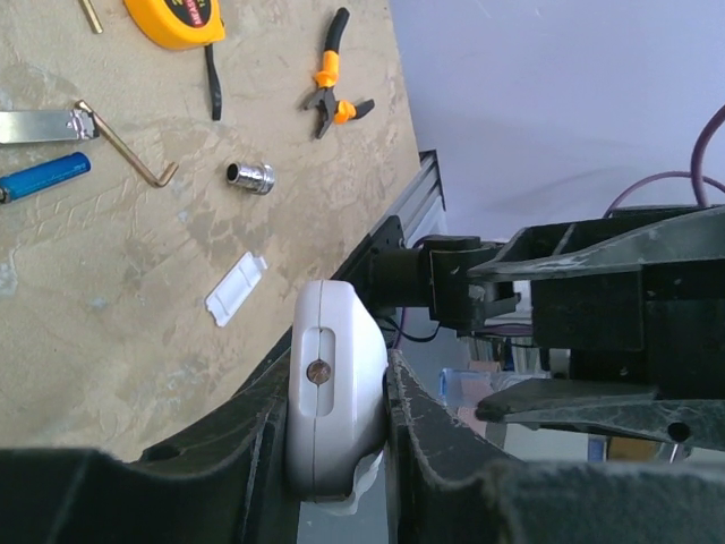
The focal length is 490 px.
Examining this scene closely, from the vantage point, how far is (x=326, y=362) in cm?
10.4

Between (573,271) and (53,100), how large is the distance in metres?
0.244

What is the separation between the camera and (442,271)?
0.448m

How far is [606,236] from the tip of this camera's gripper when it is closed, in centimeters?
13.7

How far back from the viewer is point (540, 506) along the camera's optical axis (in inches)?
1.20

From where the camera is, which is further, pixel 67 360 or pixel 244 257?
pixel 244 257

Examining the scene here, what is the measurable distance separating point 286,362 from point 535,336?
0.488 ft

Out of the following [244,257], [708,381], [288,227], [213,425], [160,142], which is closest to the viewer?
[213,425]

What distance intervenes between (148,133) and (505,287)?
33.6cm

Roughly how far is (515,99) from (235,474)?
685 millimetres

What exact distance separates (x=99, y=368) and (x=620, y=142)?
2.128 ft

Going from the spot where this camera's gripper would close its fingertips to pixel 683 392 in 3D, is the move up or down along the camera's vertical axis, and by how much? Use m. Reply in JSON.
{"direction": "down", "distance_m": 0.025}

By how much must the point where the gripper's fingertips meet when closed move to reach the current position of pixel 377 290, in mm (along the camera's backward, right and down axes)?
(-353, 20, -6)

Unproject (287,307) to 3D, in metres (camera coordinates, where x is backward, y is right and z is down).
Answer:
(-0.396, -0.061, 0.029)

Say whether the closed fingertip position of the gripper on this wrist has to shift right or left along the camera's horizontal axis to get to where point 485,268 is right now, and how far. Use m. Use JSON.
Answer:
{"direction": "right", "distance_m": 0.050}

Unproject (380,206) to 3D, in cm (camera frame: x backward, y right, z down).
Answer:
(-56.5, 2.0, -7.5)

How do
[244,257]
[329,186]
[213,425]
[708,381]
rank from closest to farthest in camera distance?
[213,425] → [708,381] → [244,257] → [329,186]

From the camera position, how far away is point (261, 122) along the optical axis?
369mm

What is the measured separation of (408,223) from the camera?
643 mm

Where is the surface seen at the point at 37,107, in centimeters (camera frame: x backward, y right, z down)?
(-22.3, -14.8, -7.5)

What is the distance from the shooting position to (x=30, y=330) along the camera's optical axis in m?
0.217

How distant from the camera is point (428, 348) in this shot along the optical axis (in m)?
0.707

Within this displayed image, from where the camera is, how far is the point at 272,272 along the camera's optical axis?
14.87 inches

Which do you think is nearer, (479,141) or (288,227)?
(288,227)

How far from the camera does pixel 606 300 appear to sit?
0.215 meters

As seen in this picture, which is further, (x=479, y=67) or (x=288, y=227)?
(x=479, y=67)

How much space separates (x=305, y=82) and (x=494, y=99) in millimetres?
340
